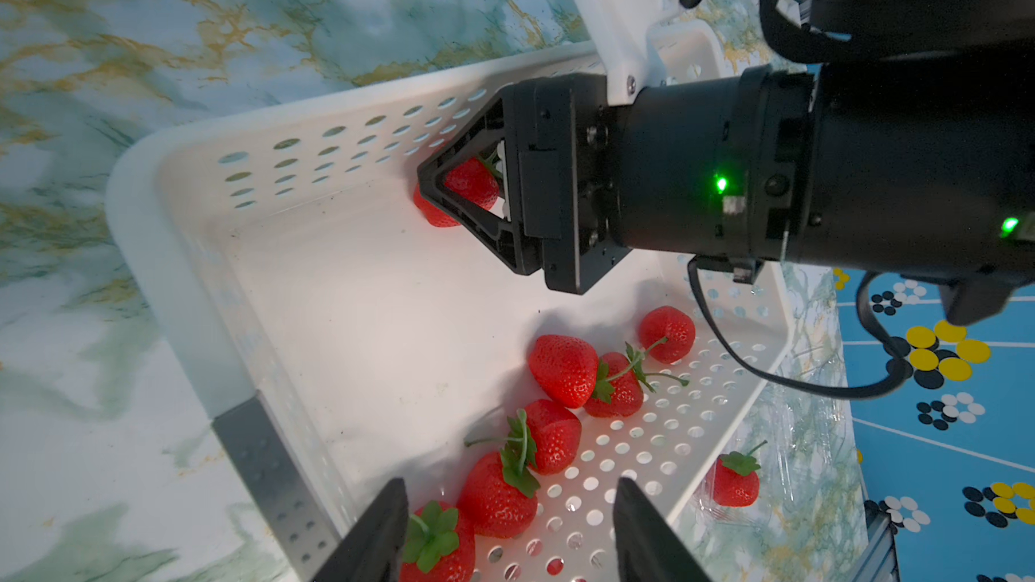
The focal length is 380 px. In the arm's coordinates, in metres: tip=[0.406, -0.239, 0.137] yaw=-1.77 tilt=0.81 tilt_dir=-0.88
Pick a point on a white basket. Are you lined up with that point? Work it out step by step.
White basket: at (173, 268)
Where the gripper would land if lowered vertically: (369, 417)
Error right in the image ≈ -0.071 m
Error up in the image ≈ 0.053 m
Image right, in the arm's axes = (cos(yaw), sin(yaw)) = (cos(-1.77), sin(-1.77)) = (-0.198, -0.980)
Image up, in the arm's axes = (-sin(yaw), cos(yaw)) = (0.980, -0.198)
Move = error right × image right + error up × image up = -0.071 × (-0.198, -0.980) + 0.053 × (0.980, -0.198) = (0.066, 0.059) m
Goal = tip + move = (0.406, -0.239) + (0.066, 0.059) = (0.472, -0.180) m
Length of the move = √(0.066² + 0.059²) = 0.089 m
Lined up (within 0.02 m)? 0.089 ≥ 0.02, so no
